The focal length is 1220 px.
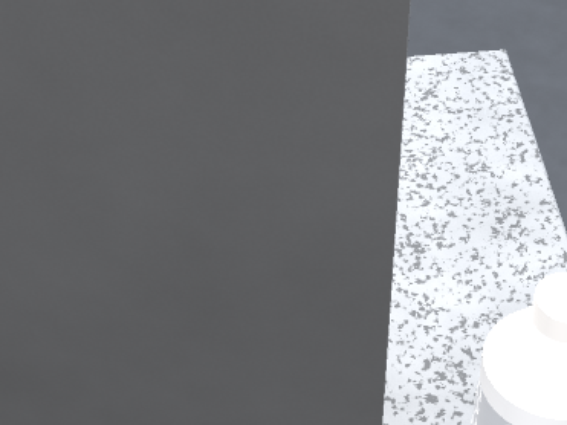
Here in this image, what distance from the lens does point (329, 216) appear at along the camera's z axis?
0.279 meters

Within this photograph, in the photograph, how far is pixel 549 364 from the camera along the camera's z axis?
1.776 ft

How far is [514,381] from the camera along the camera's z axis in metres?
0.550

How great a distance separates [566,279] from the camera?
54.4 centimetres

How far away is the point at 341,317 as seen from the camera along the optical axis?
30.3 centimetres

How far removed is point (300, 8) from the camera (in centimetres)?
24.0

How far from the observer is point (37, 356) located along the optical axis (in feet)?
1.091

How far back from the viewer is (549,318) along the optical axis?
53.0cm
